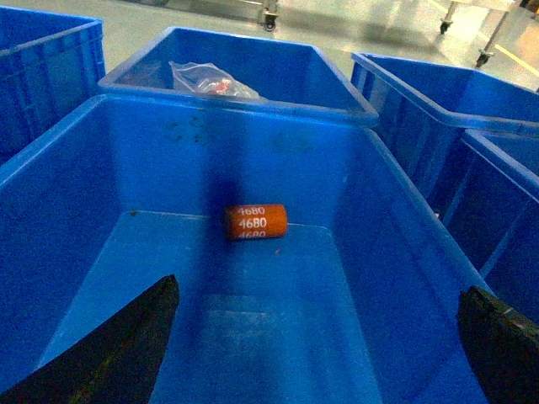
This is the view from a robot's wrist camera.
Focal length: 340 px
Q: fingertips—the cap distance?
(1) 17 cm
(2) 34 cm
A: (2)
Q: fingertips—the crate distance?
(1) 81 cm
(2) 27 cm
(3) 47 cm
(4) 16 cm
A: (2)
